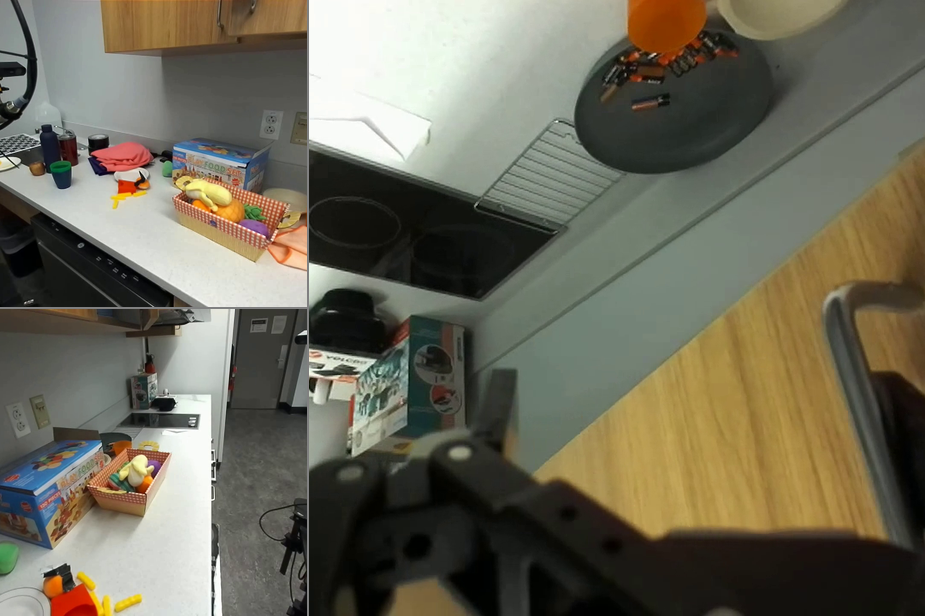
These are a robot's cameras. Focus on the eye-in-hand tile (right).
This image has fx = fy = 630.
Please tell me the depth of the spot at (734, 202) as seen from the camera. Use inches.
35.2 inches
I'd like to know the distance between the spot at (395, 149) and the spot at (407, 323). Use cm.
52.8 centimeters
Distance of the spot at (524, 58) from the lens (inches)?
29.7 inches
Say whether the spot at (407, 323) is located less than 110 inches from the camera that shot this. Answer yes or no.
yes
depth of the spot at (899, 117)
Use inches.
28.7 inches
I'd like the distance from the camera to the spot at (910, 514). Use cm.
14.0 centimeters
